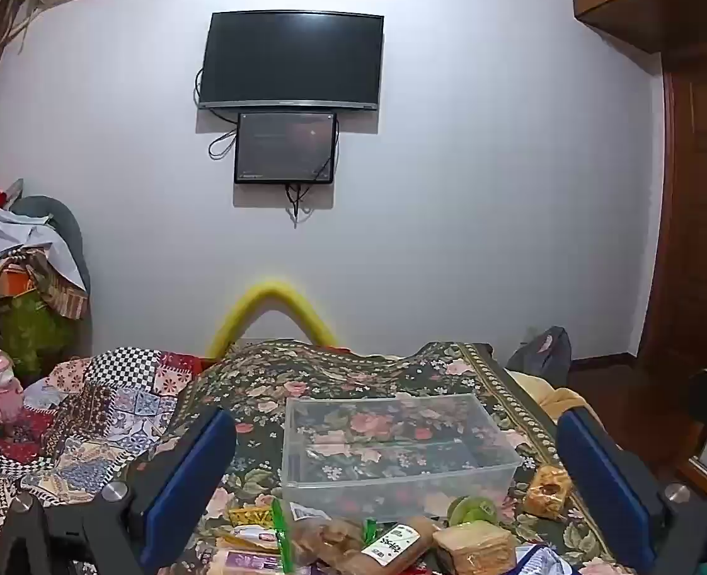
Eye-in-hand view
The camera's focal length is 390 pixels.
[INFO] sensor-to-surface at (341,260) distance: 163 centimetres
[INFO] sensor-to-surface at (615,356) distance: 199 centimetres
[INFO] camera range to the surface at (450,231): 166 centimetres
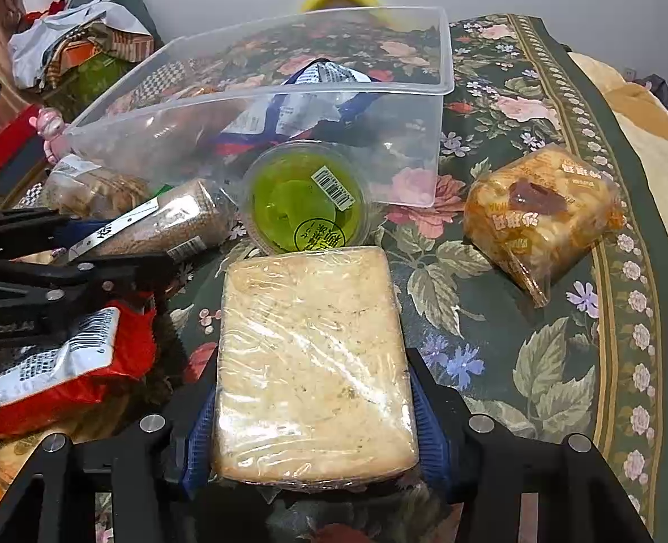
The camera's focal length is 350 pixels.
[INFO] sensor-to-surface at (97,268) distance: 13 centimetres
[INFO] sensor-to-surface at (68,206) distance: 17 centimetres
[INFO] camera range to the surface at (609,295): 12 centimetres
